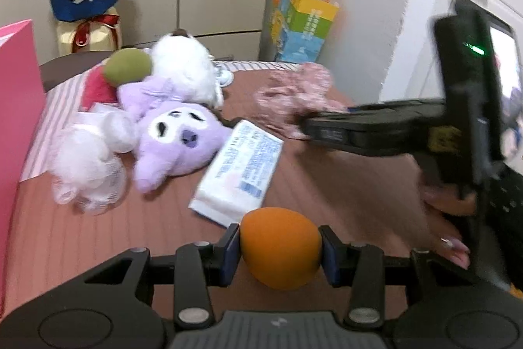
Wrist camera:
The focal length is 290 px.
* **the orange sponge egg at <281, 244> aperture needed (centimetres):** 3.6
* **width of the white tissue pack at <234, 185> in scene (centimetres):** 4.2
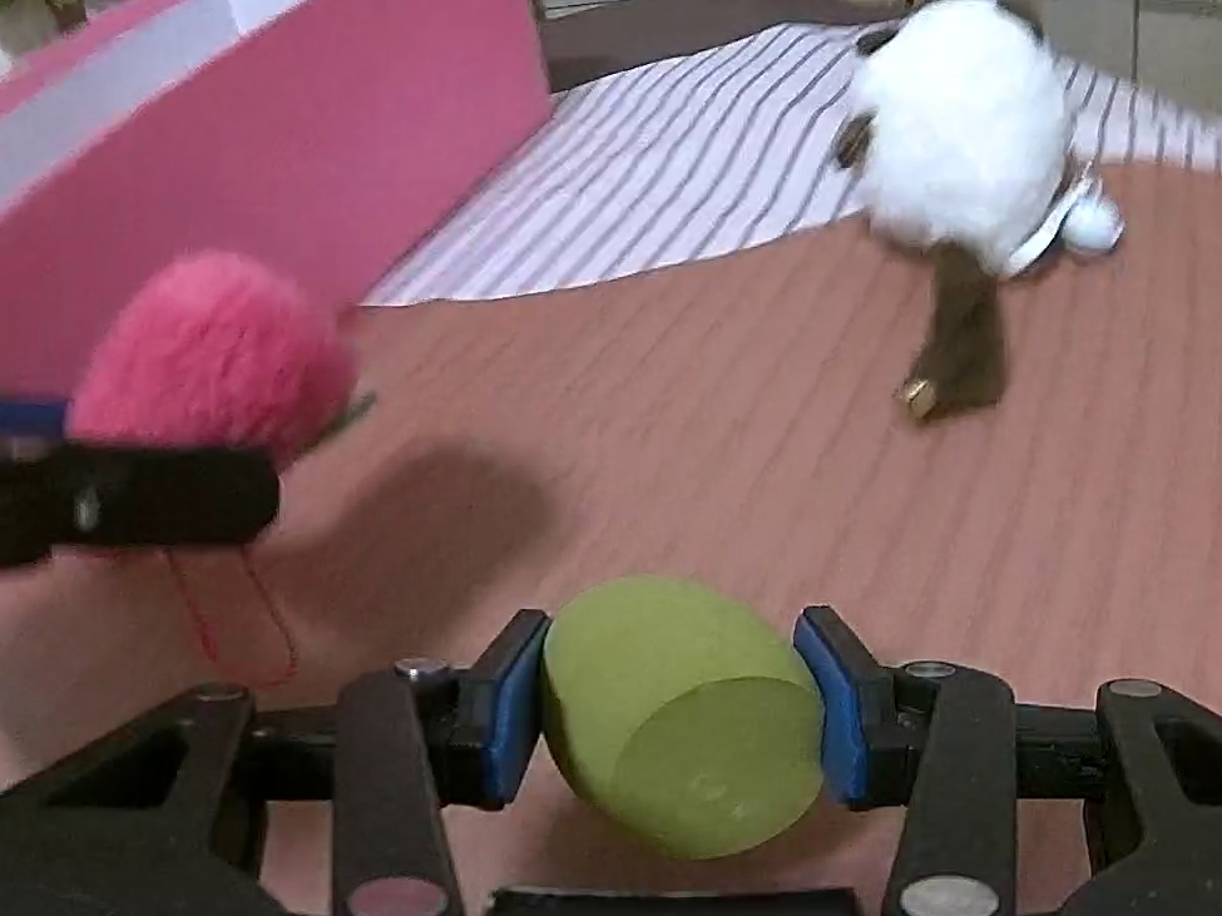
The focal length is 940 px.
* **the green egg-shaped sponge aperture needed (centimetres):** 3.4
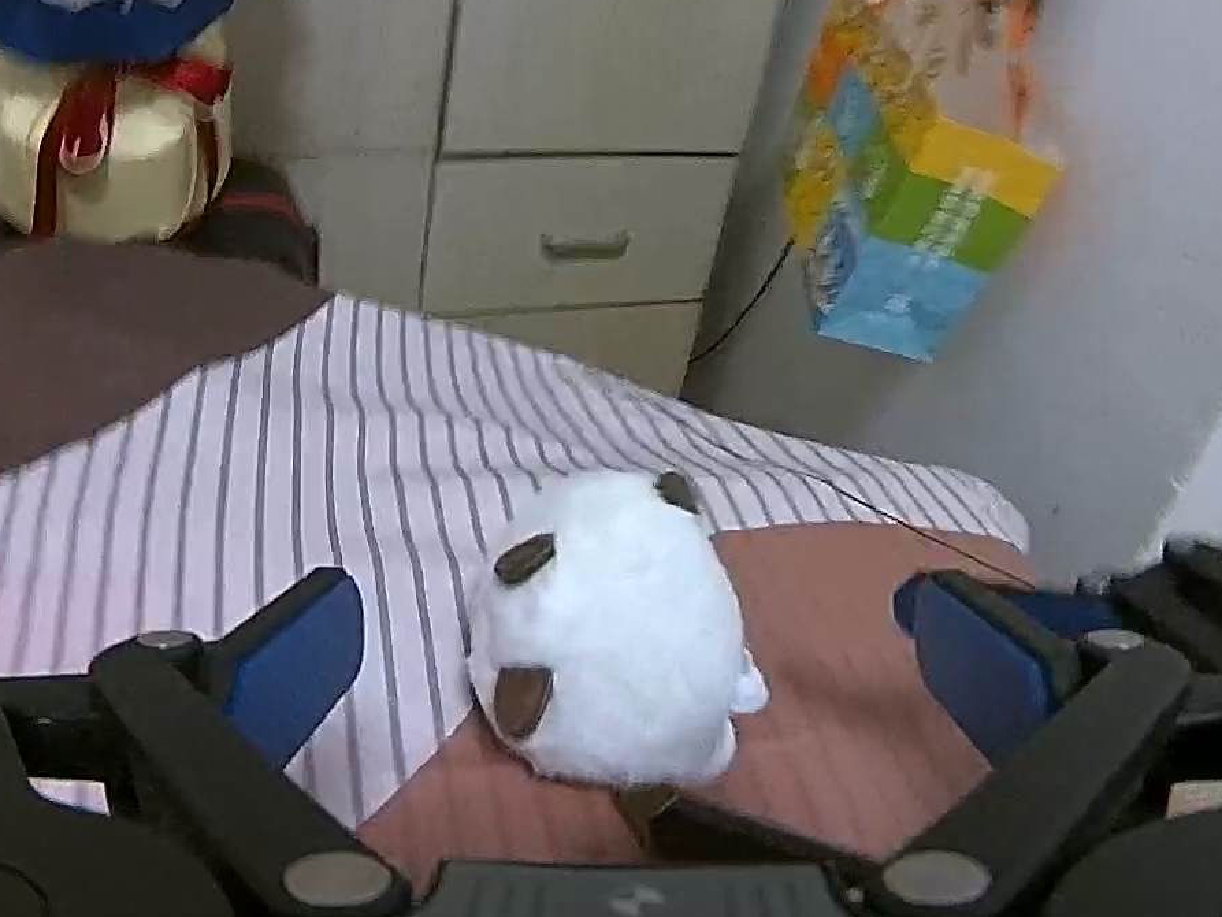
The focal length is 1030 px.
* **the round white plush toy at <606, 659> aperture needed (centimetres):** 7.1
